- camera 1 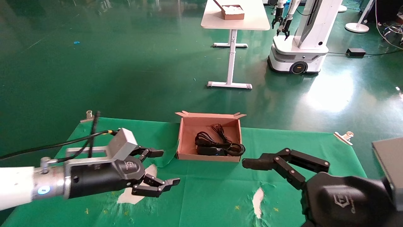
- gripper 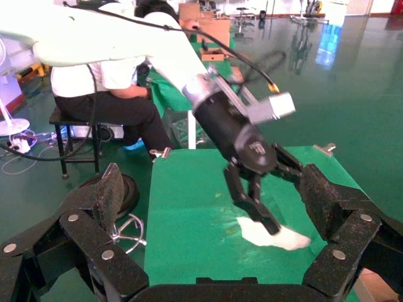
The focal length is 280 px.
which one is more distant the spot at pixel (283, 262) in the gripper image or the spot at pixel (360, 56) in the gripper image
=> The spot at pixel (360, 56) in the gripper image
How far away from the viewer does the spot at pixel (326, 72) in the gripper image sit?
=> 3.79 m
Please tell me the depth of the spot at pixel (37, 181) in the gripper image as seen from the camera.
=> 1.97 m
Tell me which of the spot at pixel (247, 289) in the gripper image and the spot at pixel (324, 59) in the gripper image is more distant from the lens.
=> The spot at pixel (324, 59) in the gripper image
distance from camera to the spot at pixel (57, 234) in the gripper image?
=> 0.10 m
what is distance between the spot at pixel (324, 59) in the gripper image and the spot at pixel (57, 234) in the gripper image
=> 4.74 m
